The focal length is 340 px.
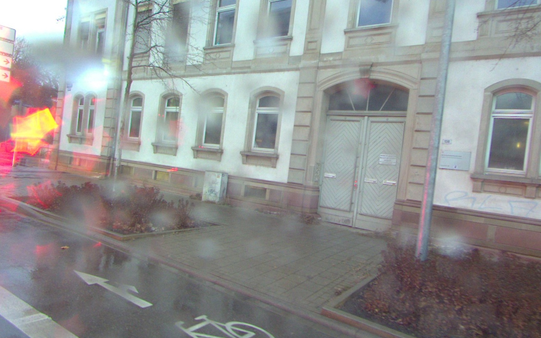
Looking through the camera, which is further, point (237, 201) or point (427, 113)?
point (237, 201)

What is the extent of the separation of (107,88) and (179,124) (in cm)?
525

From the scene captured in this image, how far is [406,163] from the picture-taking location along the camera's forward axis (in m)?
8.59

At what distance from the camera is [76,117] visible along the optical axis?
59.9 ft

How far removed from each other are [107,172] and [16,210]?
8077mm

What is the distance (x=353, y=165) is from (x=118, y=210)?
6227 mm

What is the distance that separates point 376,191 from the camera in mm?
9437

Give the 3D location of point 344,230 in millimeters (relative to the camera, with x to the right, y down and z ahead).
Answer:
(2004, 1610, 9087)

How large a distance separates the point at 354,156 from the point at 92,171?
1296cm

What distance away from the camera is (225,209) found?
35.6 ft

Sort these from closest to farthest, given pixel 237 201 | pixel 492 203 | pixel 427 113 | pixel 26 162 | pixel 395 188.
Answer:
pixel 492 203
pixel 427 113
pixel 395 188
pixel 237 201
pixel 26 162

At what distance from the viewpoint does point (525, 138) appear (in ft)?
24.0

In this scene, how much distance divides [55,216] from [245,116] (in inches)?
246

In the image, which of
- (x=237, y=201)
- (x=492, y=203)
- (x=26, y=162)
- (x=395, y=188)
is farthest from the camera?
(x=26, y=162)

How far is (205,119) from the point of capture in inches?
517

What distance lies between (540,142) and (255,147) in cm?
786

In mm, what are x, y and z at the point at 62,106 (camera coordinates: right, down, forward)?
(-10837, -3147, 18726)

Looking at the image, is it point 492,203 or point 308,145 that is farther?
point 308,145

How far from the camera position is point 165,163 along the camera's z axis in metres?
14.0

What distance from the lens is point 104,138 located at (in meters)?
16.3

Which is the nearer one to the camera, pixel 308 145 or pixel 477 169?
pixel 477 169

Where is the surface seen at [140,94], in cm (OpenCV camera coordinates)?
(-563, -308, 1533)

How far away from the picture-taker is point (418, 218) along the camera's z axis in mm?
8217
